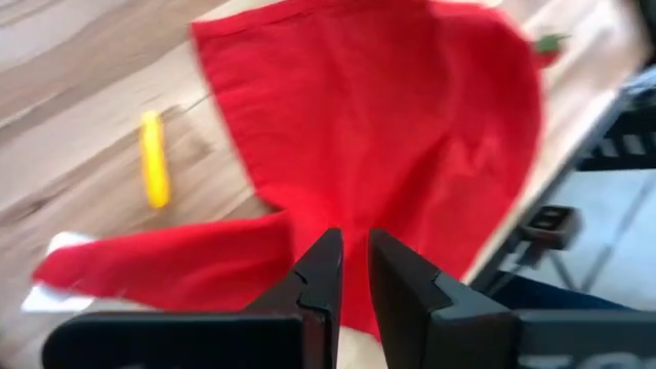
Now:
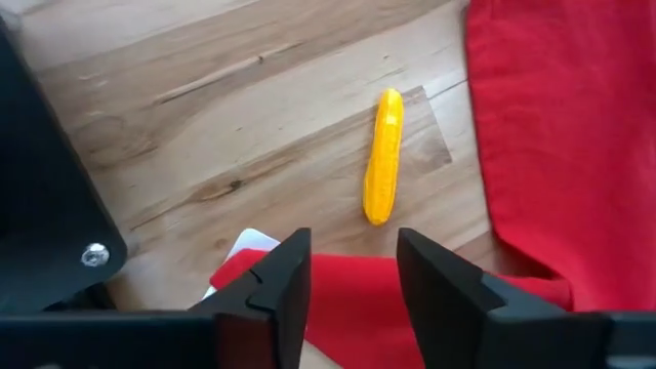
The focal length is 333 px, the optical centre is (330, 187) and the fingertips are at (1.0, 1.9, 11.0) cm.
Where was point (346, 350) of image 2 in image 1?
[160, 296]
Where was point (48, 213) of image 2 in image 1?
out of view
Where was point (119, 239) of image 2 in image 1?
out of view
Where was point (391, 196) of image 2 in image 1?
[166, 187]
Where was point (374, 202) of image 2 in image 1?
[152, 193]
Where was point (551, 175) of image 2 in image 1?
[287, 147]
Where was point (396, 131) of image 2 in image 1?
[157, 141]
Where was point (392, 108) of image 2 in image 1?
[151, 125]
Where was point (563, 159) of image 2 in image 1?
[291, 135]
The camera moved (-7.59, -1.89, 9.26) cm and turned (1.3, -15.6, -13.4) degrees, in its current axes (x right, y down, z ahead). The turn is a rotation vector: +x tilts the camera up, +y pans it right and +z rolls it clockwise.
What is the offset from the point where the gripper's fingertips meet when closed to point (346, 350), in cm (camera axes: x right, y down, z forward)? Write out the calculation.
Same point in image 1: (160, 296)
Lens distortion: small
Corrected for the turn = (160, 296) rotated by (-1.3, 15.6, 13.4) degrees = (242, 264)
Disparity in x = 242 - 346 = -104 px
Pixels from centre = 242 - 330 = -88 px
Depth = (focal length × move right - pixels from centre × move ahead) / disparity = (333 × (-7.59) - (-88) × 9.26) / (-104) = (-2527.47 - (-814.88)) / (-104) = -1712.59 / (-104) = 16.5 cm
Right of the camera = (x - centre x) × depth / focal length = (346 - 330) × 16.5 / 333 = 0.8 cm
Down from the camera = (y - centre y) × depth / focal length = (350 - 187) × 16.5 / 333 = 8.1 cm
From the fingertips = (right, down, depth) - fingertips = (0.8, 8.1, 16.5) - (1.0, 1.9, 11.0) = (-0.2, 6.2, 5.5) cm
Between the fingers? no
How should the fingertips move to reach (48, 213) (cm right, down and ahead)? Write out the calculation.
Same point in image 1: out of view, so can't triangulate
Depth by eye ≈ 12.6 cm
Right of the camera = (x - centre x) × depth / focal length = (48 - 330) × 12.6 / 333 = -10.7 cm
Down from the camera = (y - centre y) × depth / focal length = (213 - 187) × 12.6 / 333 = 1.0 cm
From the fingertips = (right, down, depth) - fingertips = (-10.7, 1.0, 12.6) - (1.0, 1.9, 11.0) = (-11.7, -0.9, 1.6) cm
Between the fingers? no
